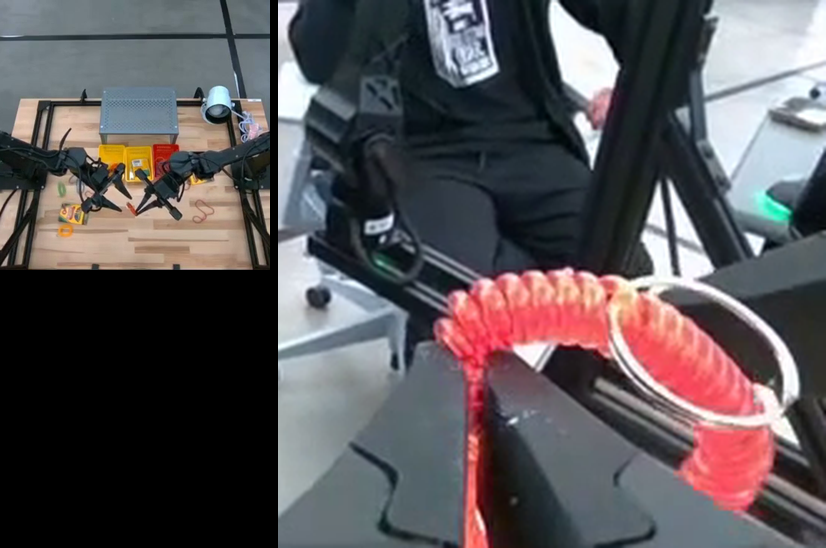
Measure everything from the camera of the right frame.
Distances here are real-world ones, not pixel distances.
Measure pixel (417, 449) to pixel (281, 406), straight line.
Roughly 1.792 m.
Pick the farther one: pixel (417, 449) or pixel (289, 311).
Pixel (289, 311).
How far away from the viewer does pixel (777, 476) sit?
Roughly 0.594 m.
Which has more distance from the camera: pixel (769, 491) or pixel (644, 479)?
Pixel (769, 491).
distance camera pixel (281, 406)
Roughly 1.744 m.
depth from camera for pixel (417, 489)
Roughly 0.067 m.
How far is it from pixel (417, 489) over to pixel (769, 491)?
Roughly 0.548 m.
